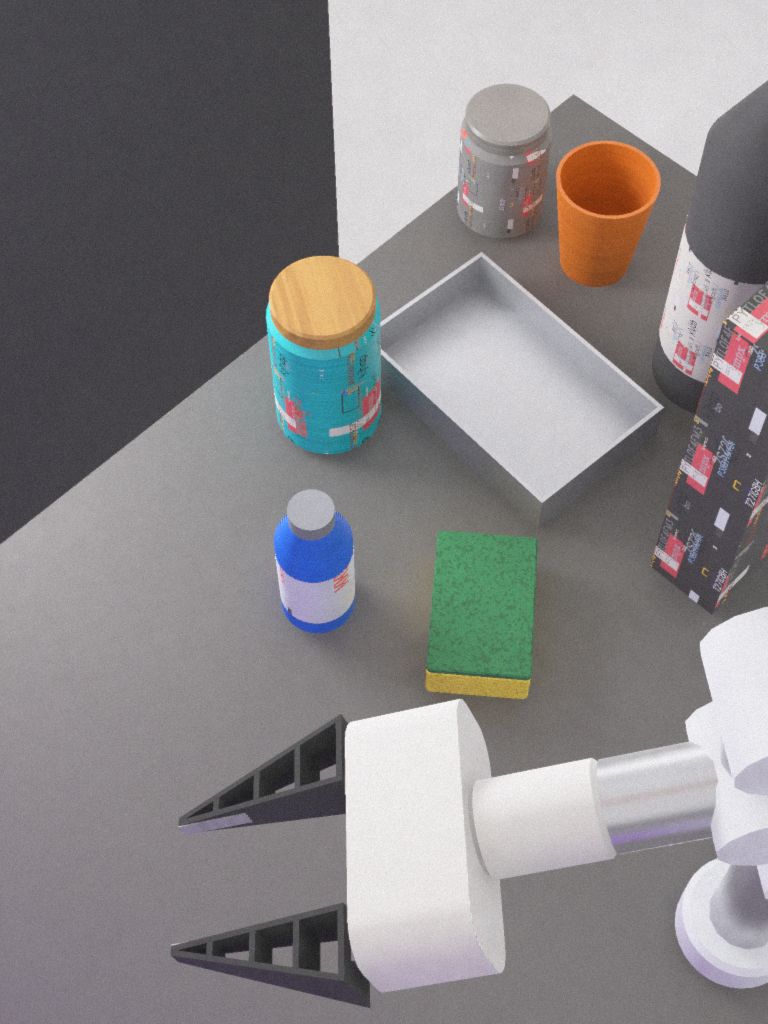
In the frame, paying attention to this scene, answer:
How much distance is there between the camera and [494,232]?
1.23m

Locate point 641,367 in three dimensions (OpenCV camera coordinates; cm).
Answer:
(19.6, -11.0, 117.9)

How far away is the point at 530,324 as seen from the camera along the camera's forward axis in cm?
119.2

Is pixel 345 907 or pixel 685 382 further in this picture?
pixel 685 382

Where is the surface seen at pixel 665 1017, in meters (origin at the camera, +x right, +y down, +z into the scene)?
(0.170, 0.305, 0.932)

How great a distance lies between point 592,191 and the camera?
120.7 cm

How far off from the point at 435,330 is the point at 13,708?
426 millimetres

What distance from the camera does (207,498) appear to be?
112.0cm

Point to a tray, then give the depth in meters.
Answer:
(513, 388), 1.165 meters

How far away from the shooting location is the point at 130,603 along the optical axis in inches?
42.39

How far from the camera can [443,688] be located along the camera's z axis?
1.03 metres

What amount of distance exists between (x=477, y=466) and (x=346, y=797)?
0.45m

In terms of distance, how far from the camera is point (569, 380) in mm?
1169

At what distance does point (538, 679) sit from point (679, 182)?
0.47 metres

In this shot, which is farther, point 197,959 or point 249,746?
point 249,746

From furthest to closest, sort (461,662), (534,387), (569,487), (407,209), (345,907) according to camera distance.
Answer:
(407,209), (534,387), (569,487), (461,662), (345,907)

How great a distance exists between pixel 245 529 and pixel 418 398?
16.0 cm

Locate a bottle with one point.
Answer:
(315, 563)

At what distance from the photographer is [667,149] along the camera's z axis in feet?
7.36
